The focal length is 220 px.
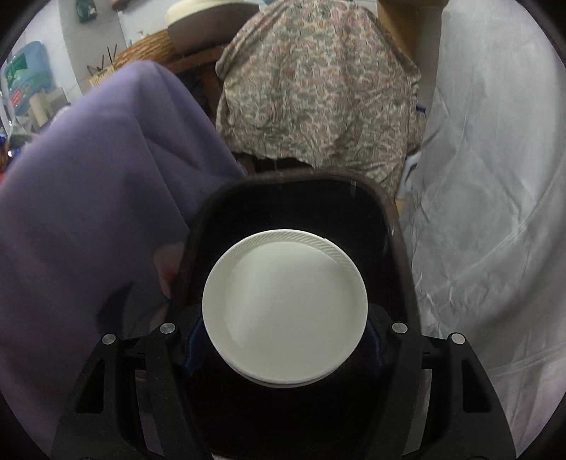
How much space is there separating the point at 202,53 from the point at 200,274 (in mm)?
572

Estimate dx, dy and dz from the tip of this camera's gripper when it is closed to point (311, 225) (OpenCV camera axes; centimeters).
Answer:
(3.9, -4.1, 17.1)

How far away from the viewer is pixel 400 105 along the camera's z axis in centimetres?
46.6

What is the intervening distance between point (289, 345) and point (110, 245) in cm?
10.9

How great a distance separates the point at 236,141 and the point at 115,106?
1.922ft

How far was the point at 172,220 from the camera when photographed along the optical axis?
17.4 centimetres

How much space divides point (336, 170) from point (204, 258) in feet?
0.59

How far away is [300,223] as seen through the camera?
0.30 meters

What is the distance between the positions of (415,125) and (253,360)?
2.285ft

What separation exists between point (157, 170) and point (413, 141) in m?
0.68

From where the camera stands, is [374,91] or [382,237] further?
[374,91]

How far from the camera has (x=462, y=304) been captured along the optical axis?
23.9 centimetres

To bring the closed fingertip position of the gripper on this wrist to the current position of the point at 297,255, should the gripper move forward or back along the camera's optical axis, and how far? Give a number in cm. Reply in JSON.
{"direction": "back", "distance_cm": 3.2}

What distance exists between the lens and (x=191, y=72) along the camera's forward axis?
48.0cm

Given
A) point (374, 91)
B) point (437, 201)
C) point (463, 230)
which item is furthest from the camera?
point (374, 91)

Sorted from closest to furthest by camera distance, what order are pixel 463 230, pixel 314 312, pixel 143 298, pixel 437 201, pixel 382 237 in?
pixel 314 312, pixel 143 298, pixel 382 237, pixel 463 230, pixel 437 201

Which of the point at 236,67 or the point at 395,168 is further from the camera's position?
the point at 395,168

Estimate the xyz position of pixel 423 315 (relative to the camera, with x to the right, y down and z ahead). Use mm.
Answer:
(290, 179, 356)

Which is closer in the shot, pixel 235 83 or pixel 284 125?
pixel 235 83

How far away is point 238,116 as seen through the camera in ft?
1.84

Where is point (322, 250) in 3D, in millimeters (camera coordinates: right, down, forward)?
(18, 10, 100)

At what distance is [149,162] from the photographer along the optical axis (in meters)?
0.13

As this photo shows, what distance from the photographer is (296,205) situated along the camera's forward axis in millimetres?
279

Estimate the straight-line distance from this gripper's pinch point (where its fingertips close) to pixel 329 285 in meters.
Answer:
0.05

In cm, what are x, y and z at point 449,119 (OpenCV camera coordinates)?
(27.1, -17.9, 24.1)

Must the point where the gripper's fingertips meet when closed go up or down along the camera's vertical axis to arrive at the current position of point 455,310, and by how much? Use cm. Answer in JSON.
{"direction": "down", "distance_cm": 9.7}

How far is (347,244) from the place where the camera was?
0.30m
